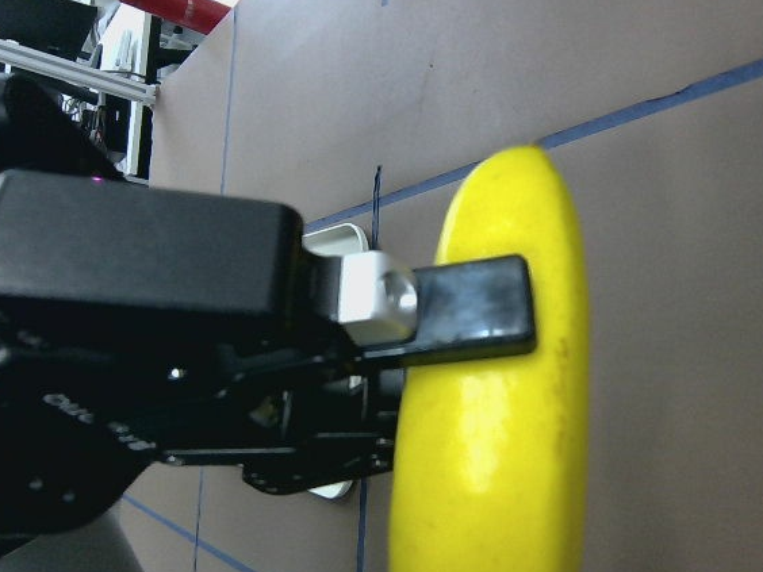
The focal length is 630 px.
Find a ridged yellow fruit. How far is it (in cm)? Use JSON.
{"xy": [486, 536], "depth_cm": 11.3}
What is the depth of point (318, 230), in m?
0.69
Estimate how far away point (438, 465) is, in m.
0.12
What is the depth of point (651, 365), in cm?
36.1
